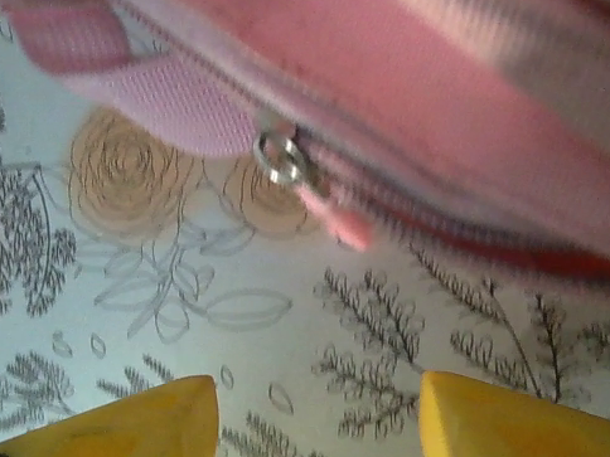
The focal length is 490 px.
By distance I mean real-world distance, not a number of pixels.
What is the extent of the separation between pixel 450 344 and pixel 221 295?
5.1cm

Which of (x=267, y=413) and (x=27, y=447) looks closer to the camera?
(x=27, y=447)

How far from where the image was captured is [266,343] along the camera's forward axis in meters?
0.110

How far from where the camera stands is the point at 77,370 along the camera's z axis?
0.396ft

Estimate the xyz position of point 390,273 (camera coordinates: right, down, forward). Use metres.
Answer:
(0.018, 0.010, 0.105)

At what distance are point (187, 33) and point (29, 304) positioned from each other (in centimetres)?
8.9

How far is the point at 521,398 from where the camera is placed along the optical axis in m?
0.078

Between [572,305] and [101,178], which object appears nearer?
[572,305]

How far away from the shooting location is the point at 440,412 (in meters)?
0.080

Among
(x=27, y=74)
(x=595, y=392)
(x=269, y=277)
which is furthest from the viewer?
(x=27, y=74)

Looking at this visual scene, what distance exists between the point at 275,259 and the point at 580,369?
0.214 feet

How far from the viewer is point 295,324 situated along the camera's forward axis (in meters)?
0.109

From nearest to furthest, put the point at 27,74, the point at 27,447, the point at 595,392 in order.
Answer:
1. the point at 27,447
2. the point at 595,392
3. the point at 27,74

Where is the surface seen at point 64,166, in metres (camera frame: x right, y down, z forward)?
(-0.064, -0.017, 0.131)

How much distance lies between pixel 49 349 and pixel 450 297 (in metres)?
0.097

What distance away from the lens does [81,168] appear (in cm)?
13.0

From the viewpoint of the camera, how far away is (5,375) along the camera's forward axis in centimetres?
12.6

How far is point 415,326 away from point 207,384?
43 mm

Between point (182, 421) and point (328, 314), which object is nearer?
point (182, 421)

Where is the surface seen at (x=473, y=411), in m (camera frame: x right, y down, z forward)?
(0.025, 0.028, 0.074)

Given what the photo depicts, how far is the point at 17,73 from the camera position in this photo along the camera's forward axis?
14.1 cm

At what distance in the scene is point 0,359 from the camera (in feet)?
0.416
